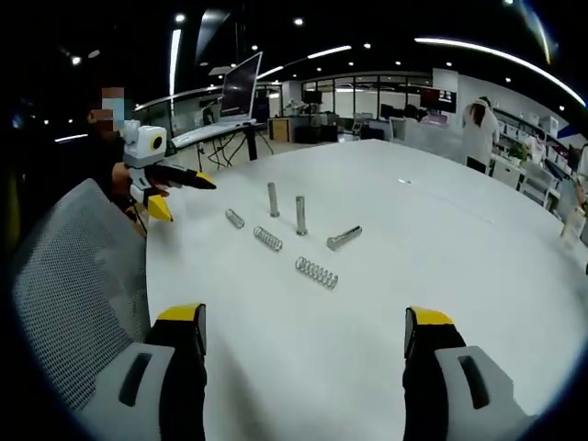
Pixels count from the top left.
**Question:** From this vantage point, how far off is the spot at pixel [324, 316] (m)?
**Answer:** 0.17 meters.

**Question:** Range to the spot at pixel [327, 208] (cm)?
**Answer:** 34 centimeters.

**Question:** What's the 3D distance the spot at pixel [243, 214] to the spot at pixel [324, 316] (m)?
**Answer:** 0.24 meters.

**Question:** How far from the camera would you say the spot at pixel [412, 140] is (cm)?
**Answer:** 104 centimeters.

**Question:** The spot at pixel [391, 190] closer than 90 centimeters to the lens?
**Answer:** Yes.

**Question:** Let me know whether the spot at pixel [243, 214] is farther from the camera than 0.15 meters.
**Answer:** Yes.

